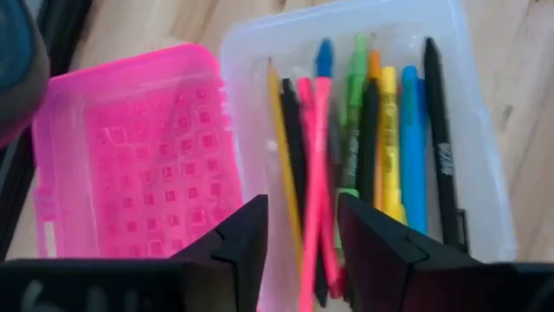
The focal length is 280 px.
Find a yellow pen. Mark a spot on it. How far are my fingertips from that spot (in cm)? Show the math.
Where the fingertips would meet: pixel (305, 208), depth ≈ 11.0 cm
Yellow pen: pixel (273, 81), depth ≈ 18.1 cm
Forward = object depth − fingertip depth = 18.1 − 11.0 = 7.1 cm
Right of the fingertips ≈ -1.3 cm
Down from the fingertips ≈ -6.9 cm
Distance = √(forward² + right² + down²) = √(7.1² + (-1.3)² + (-6.9)²) = 10.0 cm
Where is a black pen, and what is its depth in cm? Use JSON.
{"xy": [453, 229], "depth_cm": 15.9}
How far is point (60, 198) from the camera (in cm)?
18.9
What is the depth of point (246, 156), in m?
0.161
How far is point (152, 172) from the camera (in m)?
0.200
